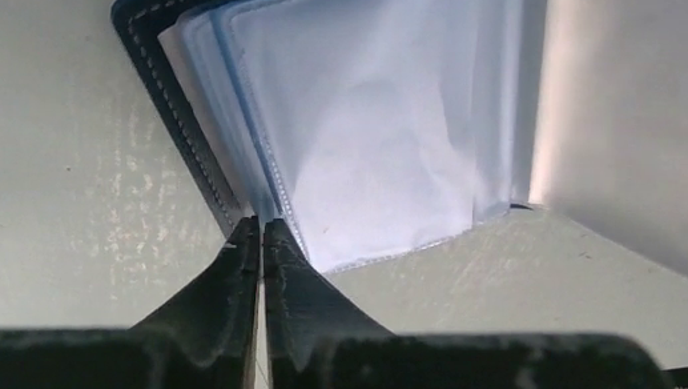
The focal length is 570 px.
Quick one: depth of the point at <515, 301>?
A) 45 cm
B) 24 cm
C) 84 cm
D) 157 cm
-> B
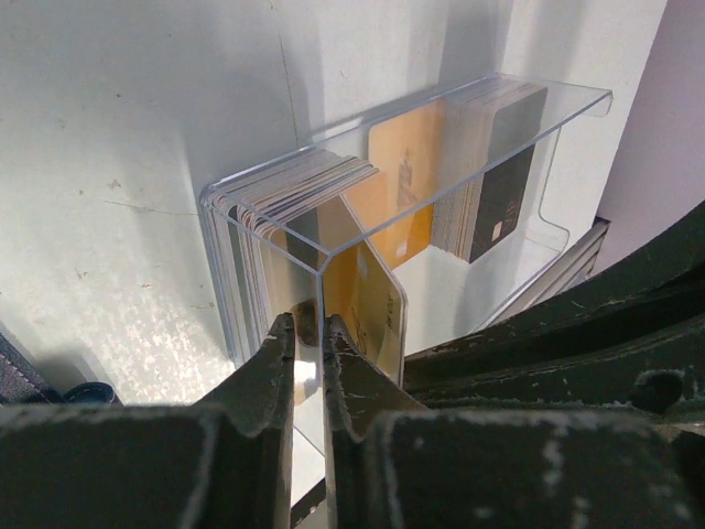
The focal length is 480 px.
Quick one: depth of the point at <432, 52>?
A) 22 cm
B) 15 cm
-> A
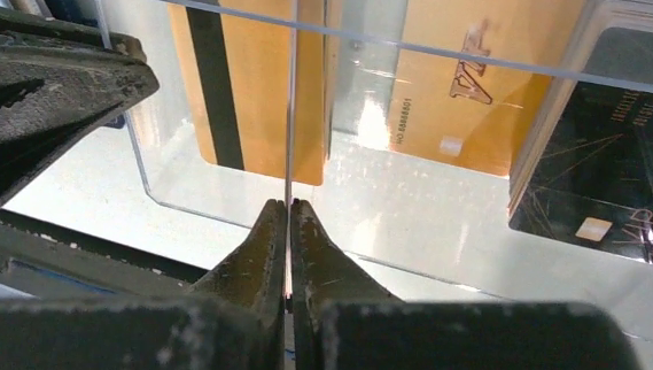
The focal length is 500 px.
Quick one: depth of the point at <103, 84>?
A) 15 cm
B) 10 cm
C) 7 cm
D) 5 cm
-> A
